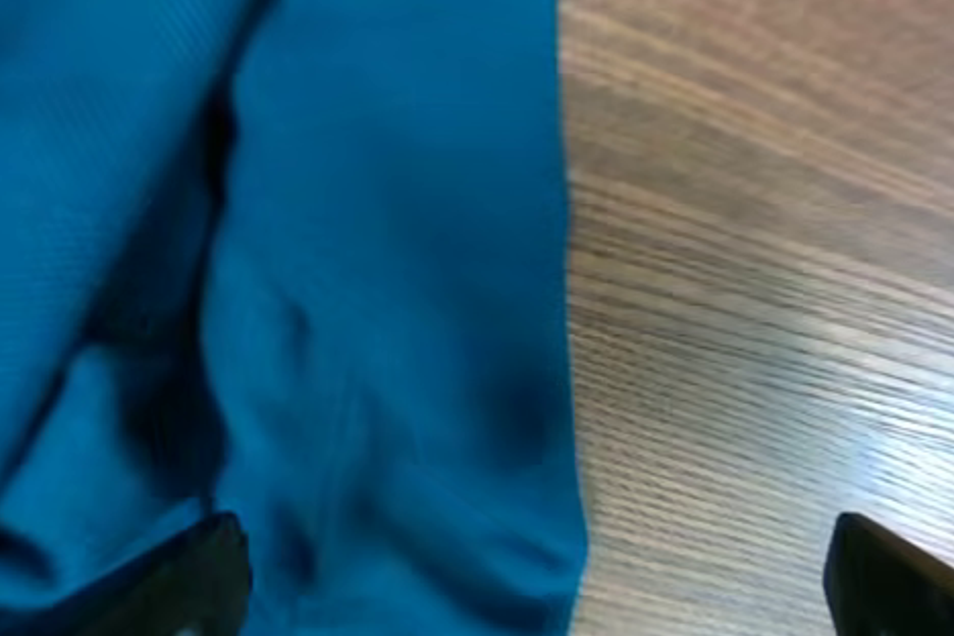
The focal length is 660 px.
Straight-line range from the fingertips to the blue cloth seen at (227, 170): 3 inches.
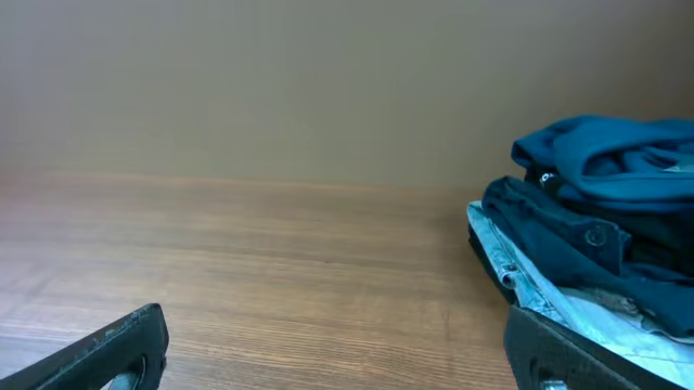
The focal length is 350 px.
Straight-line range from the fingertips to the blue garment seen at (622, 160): 14 inches.
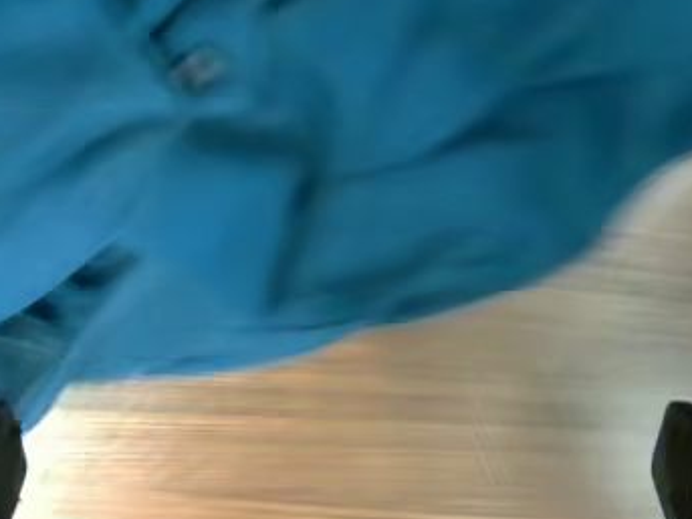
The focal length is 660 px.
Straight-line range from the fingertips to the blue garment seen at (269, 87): 5 inches.
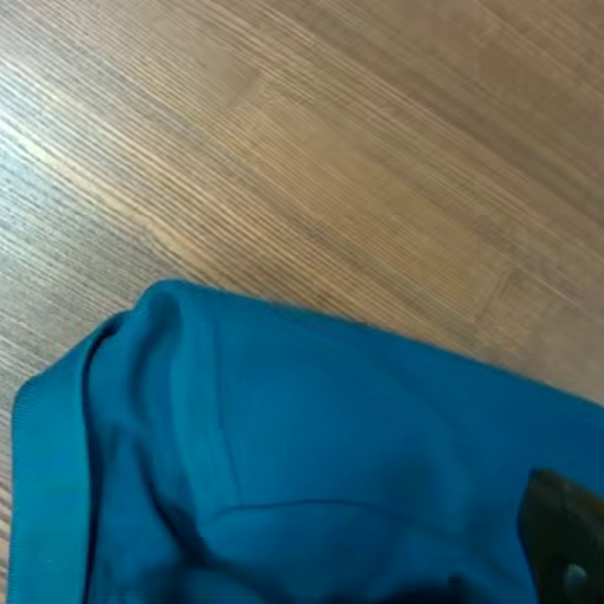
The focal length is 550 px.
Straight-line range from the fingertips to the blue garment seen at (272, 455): 6 inches.
